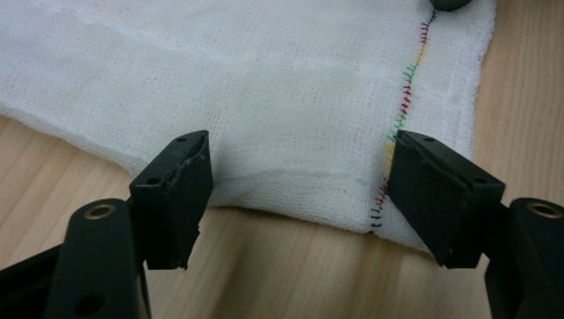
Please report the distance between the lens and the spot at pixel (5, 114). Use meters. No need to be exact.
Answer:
0.11
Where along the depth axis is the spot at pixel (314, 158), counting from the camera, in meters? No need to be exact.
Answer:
0.10
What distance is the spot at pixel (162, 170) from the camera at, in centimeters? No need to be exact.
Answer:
7
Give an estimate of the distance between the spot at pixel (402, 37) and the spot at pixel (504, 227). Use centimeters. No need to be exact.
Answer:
10
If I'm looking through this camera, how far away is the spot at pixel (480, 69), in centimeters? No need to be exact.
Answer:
13
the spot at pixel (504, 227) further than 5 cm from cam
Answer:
Yep
